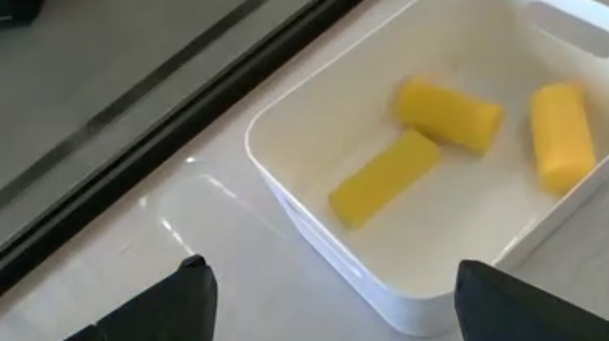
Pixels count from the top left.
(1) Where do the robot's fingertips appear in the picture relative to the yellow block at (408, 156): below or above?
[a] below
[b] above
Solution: a
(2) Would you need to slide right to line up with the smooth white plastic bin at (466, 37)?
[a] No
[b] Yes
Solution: b
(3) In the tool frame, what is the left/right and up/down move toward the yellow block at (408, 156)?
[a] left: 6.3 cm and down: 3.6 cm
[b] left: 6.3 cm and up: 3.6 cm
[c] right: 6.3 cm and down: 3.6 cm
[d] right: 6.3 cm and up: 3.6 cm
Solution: c
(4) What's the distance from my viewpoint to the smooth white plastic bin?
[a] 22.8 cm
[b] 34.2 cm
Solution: b
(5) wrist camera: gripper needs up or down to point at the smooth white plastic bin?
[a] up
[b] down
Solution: a
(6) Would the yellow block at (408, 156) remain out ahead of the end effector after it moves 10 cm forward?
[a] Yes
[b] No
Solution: a
